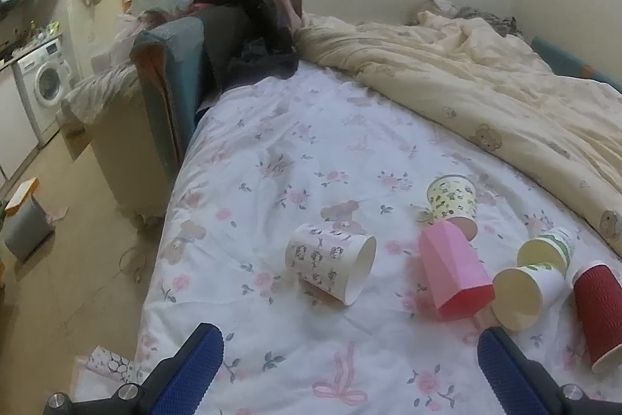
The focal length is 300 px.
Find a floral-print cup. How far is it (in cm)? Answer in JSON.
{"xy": [332, 259], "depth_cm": 26.9}
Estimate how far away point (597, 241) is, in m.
0.393
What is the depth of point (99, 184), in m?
1.060
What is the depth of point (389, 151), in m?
0.506
